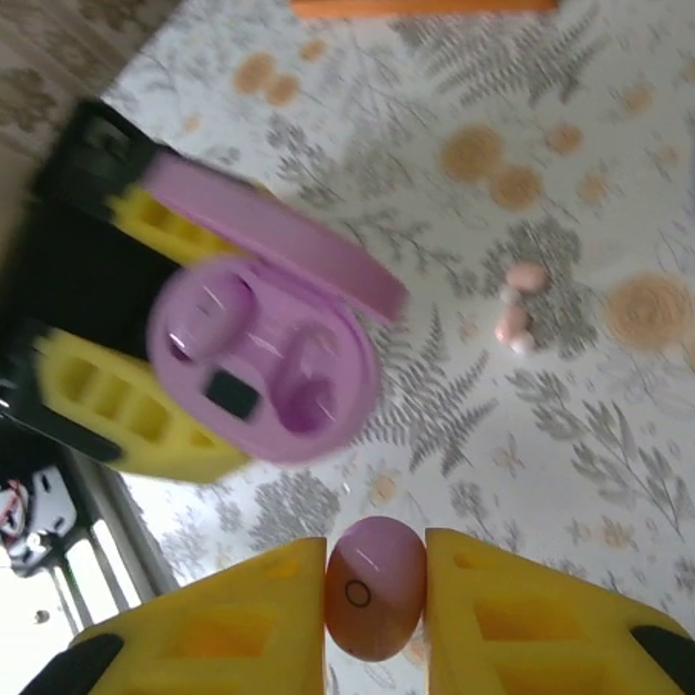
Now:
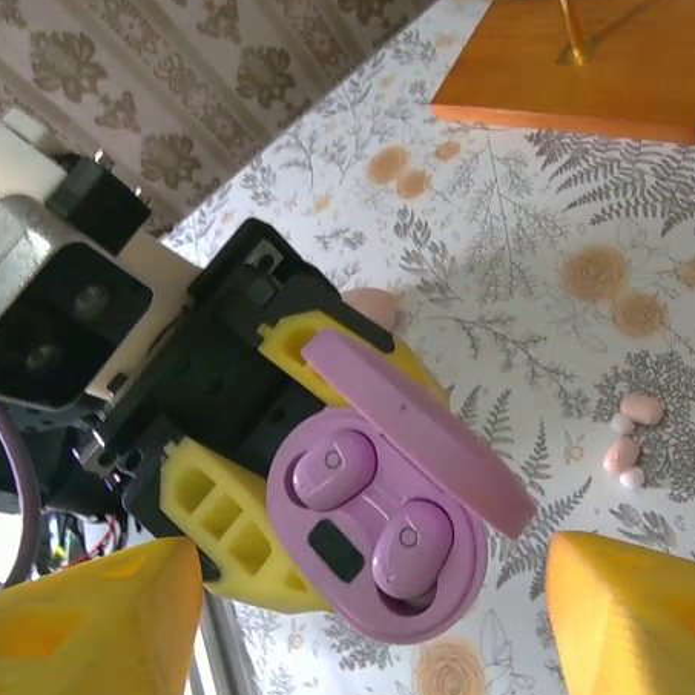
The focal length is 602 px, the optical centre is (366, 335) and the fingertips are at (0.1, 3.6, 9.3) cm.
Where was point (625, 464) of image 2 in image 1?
[515, 331]
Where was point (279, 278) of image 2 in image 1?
[125, 154]
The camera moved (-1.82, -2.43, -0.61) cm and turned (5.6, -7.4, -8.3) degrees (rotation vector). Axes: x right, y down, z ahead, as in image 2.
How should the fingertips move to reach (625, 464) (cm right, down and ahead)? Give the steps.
In image 1: (515, 331)
Lens distortion: small
Corrected for the turn = (515, 331) rotated by (-5.6, 7.4, 8.3) degrees = (596, 419)
Parallax in y = 419 − 464 = -45 px
Pixels from centre = 419 − 335 = 84 px
Depth = (focal length × move down − pixels from centre × move ahead) ÷ parallax = (602 × (-2.43) − 84 × (-0.61)) ÷ (-45) = (-1462.86 − (-51.24)) ÷ (-45) = -1411.62 ÷ (-45) = 31.4 cm
Right of the camera = (x − centre x) × depth ÷ focal length = (625 − 366) × 31.4 ÷ 602 = 13.5 cm
Down from the camera = (y − centre y) × depth ÷ focal length = (464 − 335) × 31.4 ÷ 602 = 6.7 cm
Offset = (right, down, depth) − fingertips = (13.5, 6.7, 31.4) − (0.1, 3.6, 9.3) = (13.4, 3.1, 22.1) cm
Is that point where the fingertips would close? no
